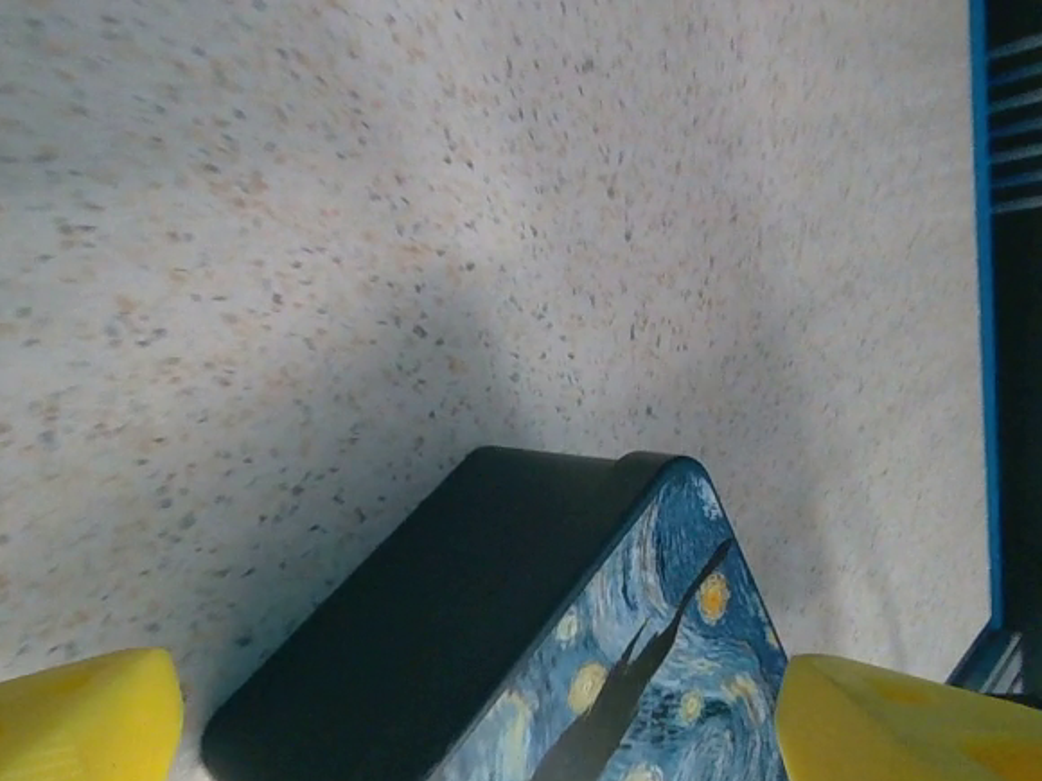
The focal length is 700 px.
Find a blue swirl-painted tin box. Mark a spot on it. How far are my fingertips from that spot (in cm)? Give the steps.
Where the fingertips would meet: at (476, 686), depth ~ 9.3 cm
Blue swirl-painted tin box: at (541, 681), depth ~ 14.1 cm
Ahead = object depth - fingertip depth = 14.1 - 9.3 = 4.8 cm
Right of the fingertips ~ 1.4 cm
Down from the fingertips ~ 1.7 cm
Distance = sqrt(ahead**2 + right**2 + down**2) = sqrt(4.8**2 + 1.4**2 + 1.7**2) = 5.3 cm
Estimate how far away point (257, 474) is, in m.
0.180
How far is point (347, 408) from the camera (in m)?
0.195
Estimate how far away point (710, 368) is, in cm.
30.2
